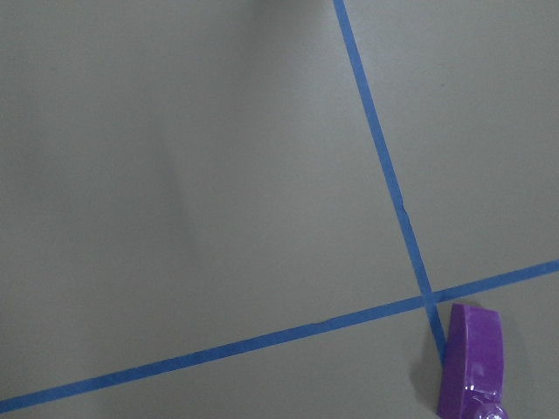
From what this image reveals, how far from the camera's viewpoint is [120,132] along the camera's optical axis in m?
0.37

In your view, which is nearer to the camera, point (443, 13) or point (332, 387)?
point (332, 387)

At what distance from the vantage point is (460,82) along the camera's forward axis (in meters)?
0.39

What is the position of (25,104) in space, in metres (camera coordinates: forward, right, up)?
(0.374, -0.235, 0.099)

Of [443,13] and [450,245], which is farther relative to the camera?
[443,13]

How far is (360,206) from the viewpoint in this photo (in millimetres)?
366

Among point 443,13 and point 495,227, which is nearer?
point 495,227

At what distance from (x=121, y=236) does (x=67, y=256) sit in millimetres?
49

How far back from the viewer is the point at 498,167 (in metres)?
0.37

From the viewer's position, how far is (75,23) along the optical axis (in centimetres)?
38.6

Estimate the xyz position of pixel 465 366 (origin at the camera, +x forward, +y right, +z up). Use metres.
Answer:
(0.313, 0.143, -0.119)

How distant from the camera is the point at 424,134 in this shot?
0.38m

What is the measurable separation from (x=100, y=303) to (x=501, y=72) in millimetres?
425

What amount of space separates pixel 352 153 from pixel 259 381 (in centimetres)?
21.6

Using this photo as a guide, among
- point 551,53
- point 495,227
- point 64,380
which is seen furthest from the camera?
point 551,53

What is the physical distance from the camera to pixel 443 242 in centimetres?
36.3

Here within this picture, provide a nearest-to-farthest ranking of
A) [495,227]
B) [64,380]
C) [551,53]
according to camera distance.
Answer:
[64,380]
[495,227]
[551,53]

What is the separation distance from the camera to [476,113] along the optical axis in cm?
38.1

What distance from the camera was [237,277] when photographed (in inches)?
13.95

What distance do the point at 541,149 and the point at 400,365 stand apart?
0.24 m

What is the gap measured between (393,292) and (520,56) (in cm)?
26.0

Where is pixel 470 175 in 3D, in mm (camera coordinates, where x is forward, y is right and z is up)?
(372, 174, 33)

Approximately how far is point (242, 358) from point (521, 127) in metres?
0.33
